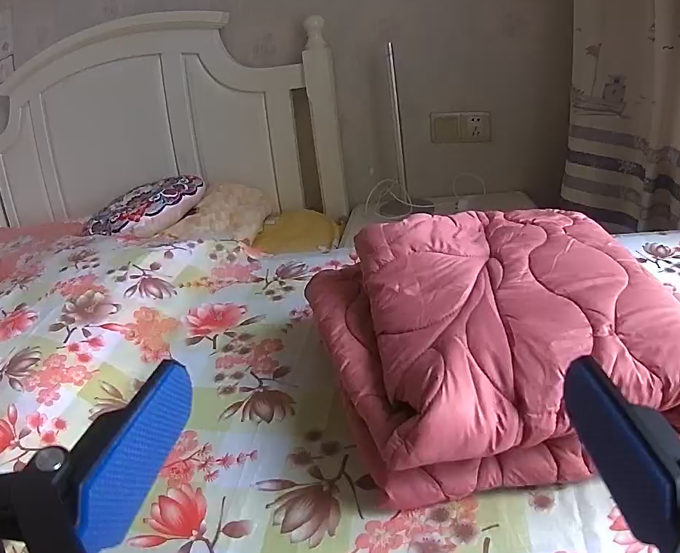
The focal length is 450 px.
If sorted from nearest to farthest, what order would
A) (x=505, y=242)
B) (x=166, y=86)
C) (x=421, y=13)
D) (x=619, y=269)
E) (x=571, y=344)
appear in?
(x=571, y=344) → (x=619, y=269) → (x=505, y=242) → (x=421, y=13) → (x=166, y=86)

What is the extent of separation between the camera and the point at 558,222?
0.411 m

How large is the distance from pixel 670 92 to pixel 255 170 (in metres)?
1.120

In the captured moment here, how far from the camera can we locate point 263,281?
62.4 centimetres

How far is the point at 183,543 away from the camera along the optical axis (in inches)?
10.63

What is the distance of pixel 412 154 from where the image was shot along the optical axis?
127.8cm

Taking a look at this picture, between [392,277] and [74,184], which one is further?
[74,184]

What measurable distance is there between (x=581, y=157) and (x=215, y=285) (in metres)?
0.871

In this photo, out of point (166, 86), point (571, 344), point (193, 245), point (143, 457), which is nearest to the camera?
point (143, 457)

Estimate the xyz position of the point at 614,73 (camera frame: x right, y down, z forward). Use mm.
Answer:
(622, -454, 812)

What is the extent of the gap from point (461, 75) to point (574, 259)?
1.025 m

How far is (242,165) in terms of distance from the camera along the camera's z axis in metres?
1.322

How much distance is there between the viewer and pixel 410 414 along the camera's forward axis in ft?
0.826

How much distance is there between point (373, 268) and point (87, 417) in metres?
0.316

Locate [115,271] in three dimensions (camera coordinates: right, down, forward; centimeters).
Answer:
(-31.5, -0.2, 57.7)

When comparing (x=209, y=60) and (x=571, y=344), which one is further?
(x=209, y=60)

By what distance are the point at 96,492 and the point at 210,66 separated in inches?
53.44

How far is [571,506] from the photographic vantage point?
0.826 ft

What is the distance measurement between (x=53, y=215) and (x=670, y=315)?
1854 millimetres

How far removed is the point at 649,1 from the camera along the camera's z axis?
62.0cm

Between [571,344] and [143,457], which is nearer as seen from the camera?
[143,457]

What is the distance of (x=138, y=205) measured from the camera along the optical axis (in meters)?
1.104

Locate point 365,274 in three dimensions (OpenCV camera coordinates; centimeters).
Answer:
(2.0, -0.2, 37.0)
